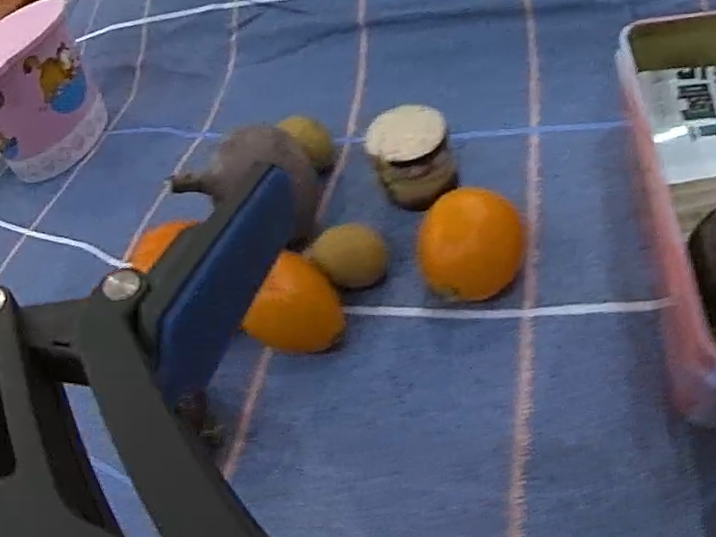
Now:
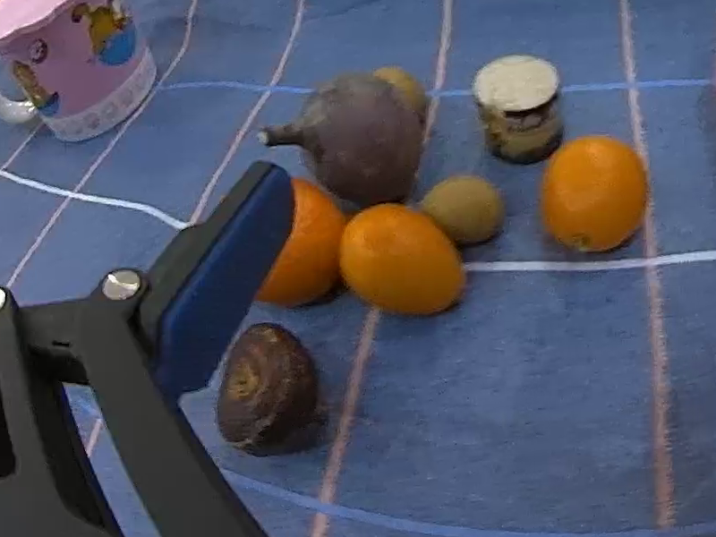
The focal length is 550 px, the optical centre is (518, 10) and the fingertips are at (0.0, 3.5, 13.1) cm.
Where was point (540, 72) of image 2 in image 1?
[428, 122]
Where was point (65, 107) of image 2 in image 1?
[23, 151]
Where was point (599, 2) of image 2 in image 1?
[507, 45]
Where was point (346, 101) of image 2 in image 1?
[241, 152]
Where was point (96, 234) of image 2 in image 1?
[46, 269]
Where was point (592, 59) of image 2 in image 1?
[498, 104]
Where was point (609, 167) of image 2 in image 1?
[480, 219]
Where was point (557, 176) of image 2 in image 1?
[431, 226]
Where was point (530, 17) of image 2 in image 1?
[439, 63]
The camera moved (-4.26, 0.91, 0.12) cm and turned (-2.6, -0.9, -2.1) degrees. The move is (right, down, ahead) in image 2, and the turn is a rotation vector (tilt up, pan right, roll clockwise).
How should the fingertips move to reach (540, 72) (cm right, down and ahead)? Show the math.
In image 1: (428, 122)
Lens distortion: small
With the camera's turn undone = (428, 122) rotated by (2.6, 0.9, 2.1) degrees = (434, 93)
Shift in x = 434 − 540 = -106 px
Pixels from centre = 434 − 518 = -84 px
Depth = (focal length × move right − pixels from centre × move ahead) ÷ shift = (550 × (-4.26) − (-84) × 0.12) ÷ (-106) = (-2343 − (-10.08)) ÷ (-106) = -2332.92 ÷ (-106) = 22.0 cm
Right of the camera = (x − centre x) × depth ÷ focal length = (540 − 518) × 22.0 ÷ 550 = 0.9 cm
Down from the camera = (y − centre y) × depth ÷ focal length = (72 − 10) × 22.0 ÷ 550 = 2.5 cm
From the fingertips = (right, down, depth) − fingertips = (0.9, 2.5, 22.0) − (0.0, 3.5, 13.1) = (0.9, -1.0, 8.9) cm
Between the fingers? no
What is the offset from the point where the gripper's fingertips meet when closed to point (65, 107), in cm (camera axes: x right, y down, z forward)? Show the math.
In image 1: (23, 151)
Lens distortion: too large to triangulate
Depth by eye ≈ 22.5 cm
Right of the camera ≈ -25.2 cm
Down from the camera ≈ 5.4 cm
From the fingertips = (right, down, depth) − fingertips = (-25.2, 5.4, 22.5) − (0.0, 3.5, 13.1) = (-25.2, 1.9, 9.4) cm
Between the fingers? no
